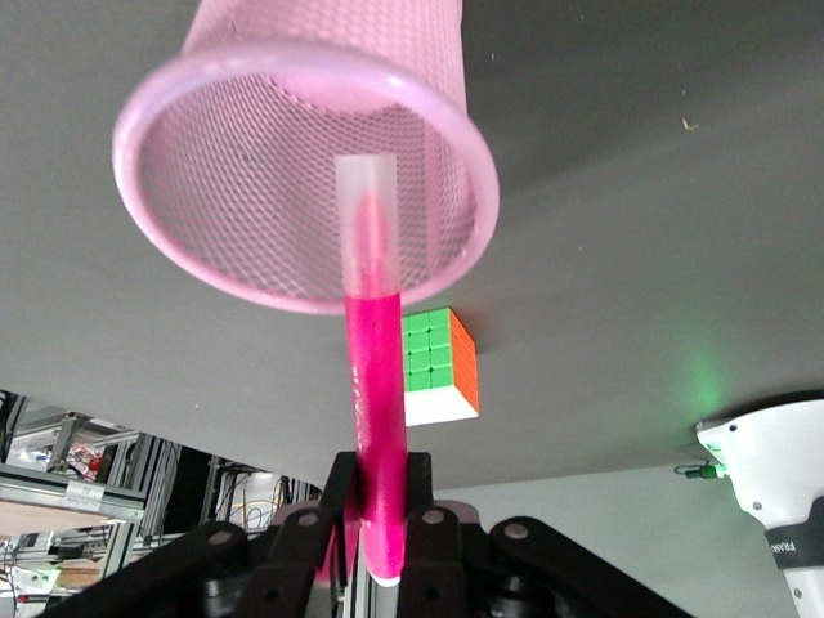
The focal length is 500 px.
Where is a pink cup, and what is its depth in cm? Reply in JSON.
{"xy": [233, 258], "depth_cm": 15.1}
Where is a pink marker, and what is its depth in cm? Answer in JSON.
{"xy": [376, 388], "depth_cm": 13.5}
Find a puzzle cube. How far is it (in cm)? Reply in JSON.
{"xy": [439, 368], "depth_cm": 32.4}
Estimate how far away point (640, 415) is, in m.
0.53
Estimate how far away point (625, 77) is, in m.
0.20
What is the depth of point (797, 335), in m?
0.38
